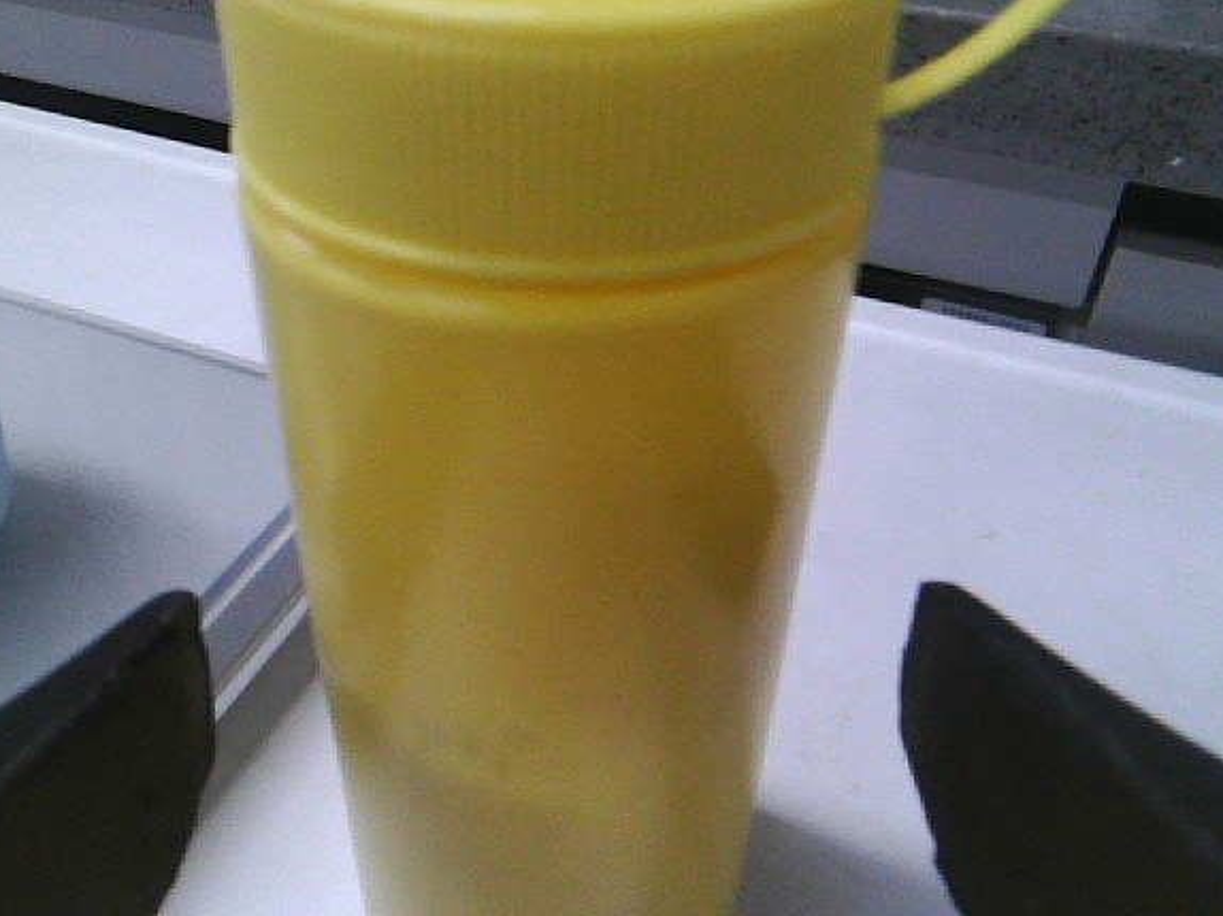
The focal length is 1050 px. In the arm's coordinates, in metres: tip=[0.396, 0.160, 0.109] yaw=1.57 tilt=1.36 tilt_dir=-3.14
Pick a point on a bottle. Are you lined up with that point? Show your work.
Bottle: at (555, 137)
Spot straight below the gripper: (583, 668)
Error right in the picture ≈ -0.002 m
Error up in the picture ≈ -0.010 m (as if seen from straight overhead; perspective puts the point's pixel above the landing spot)
Picture right, in the arm's axes = (cos(yaw), sin(yaw)) = (cos(1.57), sin(1.57)) = (0.001, 1.000)
Picture up, in the arm's axes = (-sin(yaw), cos(yaw)) = (-1.000, 0.001)
Move = error right * picture right + error up * picture up = -0.002 * (0.001, 1.000) + (-0.010) * (-1.000, 0.001) = (0.010, -0.002) m
Goal = tip + move = (0.396, 0.160) + (0.010, -0.002) = (0.406, 0.158) m
Distance to move = sqrt(0.010^2 + (-0.002)^2) = 0.010 m
Lined up (within 0.02 m)? 0.010 < 0.02, so yes
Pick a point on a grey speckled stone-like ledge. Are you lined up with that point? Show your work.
Grey speckled stone-like ledge: at (1128, 90)
Spot straight below the gripper: (583, 668)
Error right in the picture ≈ 0.150 m
Error up in the picture ≈ 0.201 m
Picture right, in the arm's axes = (cos(yaw), sin(yaw)) = (cos(1.57), sin(1.57)) = (0.001, 1.000)
Picture up, in the arm's axes = (-sin(yaw), cos(yaw)) = (-1.000, 0.001)
Move = error right * picture right + error up * picture up = 0.150 * (0.001, 1.000) + 0.201 * (-1.000, 0.001) = (-0.201, 0.150) m
Goal = tip + move = (0.396, 0.160) + (-0.201, 0.150) = (0.195, 0.310) m
Distance to move = sqrt((-0.201)^2 + 0.150^2) = 0.251 m
Lined up (within 0.02 m)? 0.251 >= 0.02, so no
